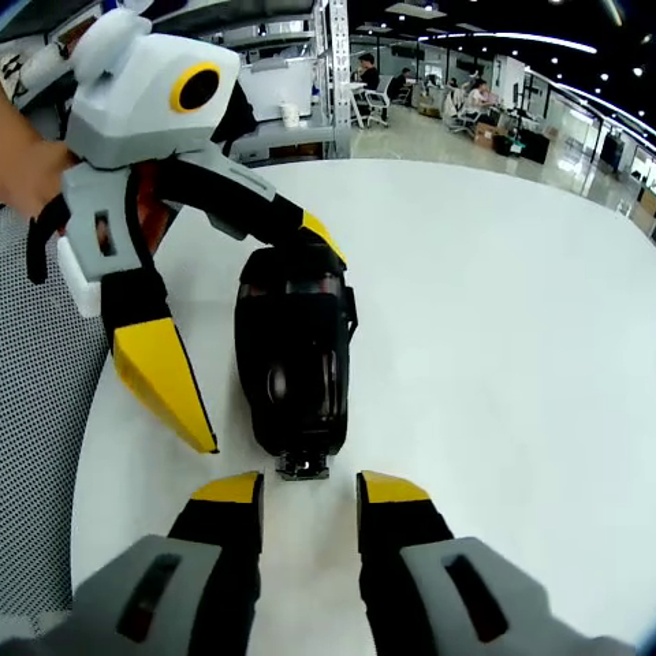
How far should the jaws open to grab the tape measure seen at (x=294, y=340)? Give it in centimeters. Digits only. 4.7
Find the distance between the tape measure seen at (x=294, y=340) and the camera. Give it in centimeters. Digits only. 11.1
